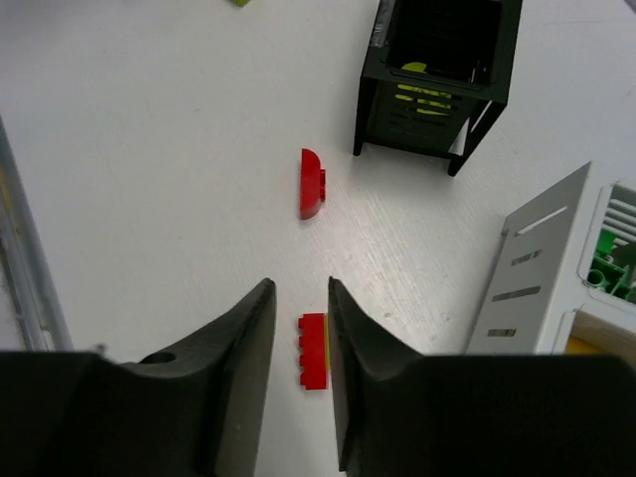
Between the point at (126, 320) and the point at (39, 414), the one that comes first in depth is the point at (39, 414).
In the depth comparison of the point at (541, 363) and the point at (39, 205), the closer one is the point at (541, 363).
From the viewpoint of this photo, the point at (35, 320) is 38.1 cm away.
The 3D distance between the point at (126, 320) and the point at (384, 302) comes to 25.0 cm.
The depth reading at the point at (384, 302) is 37.2 cm.
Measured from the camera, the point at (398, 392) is 3.9 cm away.
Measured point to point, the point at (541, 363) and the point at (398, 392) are 1.3 cm apart.
